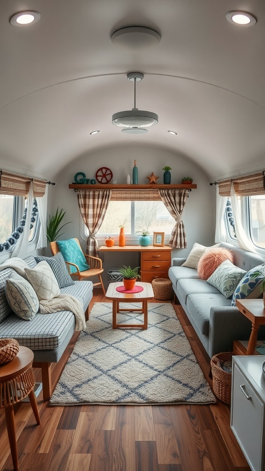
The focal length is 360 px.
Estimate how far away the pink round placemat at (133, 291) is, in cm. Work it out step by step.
Endpoints: (115, 289), (143, 288)
Physical size ≈ 34.9 cm
Size in the image = √((143 - 115)² + (289 - 288)²) = 28 px
Distance = focal length · physical size / size in the image = 360 · 34.9 / 28 = 448.7 cm
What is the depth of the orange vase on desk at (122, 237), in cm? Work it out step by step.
Endpoints: (121, 227), (121, 246)
Physical size ≈ 33.9 cm
Size in the image = 246 - 227 = 19 px
Distance = focal length · physical size / size in the image = 360 · 33.9 / 19 = 642.3 cm
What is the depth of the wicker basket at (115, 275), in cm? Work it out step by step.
Endpoints: (107, 276), (122, 276)
Physical size ≈ 25.4 cm
Size in the image = 122 - 107 = 15 px
Distance = focal length · physical size / size in the image = 360 · 25.4 / 15 = 609.6 cm
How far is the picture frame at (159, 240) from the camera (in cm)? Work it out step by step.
Endpoints: (158, 232), (158, 246)
Physical size ≈ 25.3 cm
Size in the image = 246 - 232 = 14 px
Distance = focal length · physical size / size in the image = 360 · 25.3 / 14 = 650.6 cm
